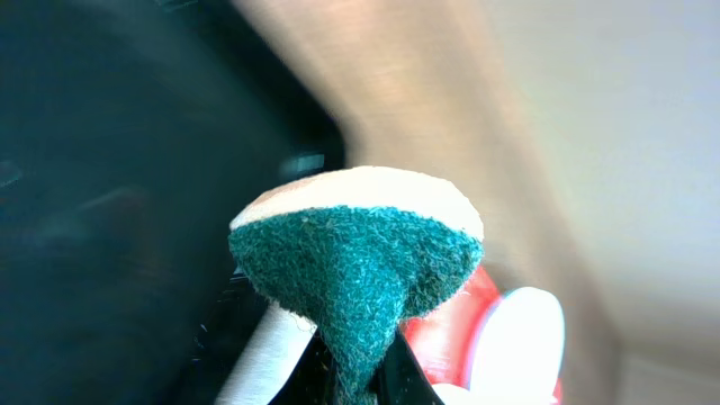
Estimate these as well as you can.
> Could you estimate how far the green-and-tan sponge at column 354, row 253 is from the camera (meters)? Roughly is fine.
approximately 0.07 m
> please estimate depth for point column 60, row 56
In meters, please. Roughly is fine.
approximately 0.16 m
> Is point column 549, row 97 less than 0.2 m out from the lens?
no
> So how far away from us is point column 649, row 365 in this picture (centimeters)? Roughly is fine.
approximately 90 cm
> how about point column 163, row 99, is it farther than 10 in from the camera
no
